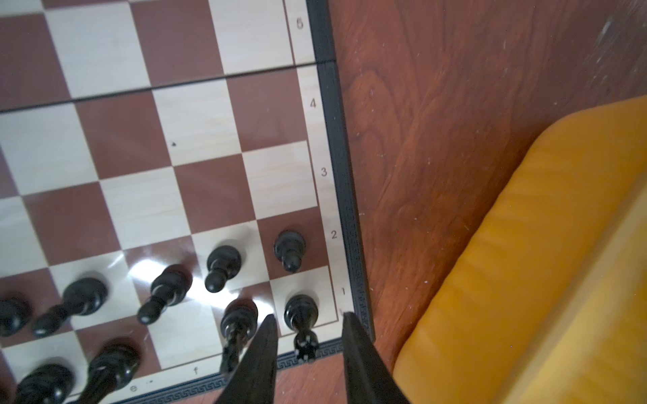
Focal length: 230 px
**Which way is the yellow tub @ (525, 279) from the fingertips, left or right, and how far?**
Maybe 9.9 cm to the right.

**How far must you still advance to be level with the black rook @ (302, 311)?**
Approximately 1.6 cm.

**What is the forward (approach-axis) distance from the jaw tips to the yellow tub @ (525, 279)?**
About 1.4 cm, forward only.

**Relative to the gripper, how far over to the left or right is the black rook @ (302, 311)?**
Close to 0.3 cm to the left.

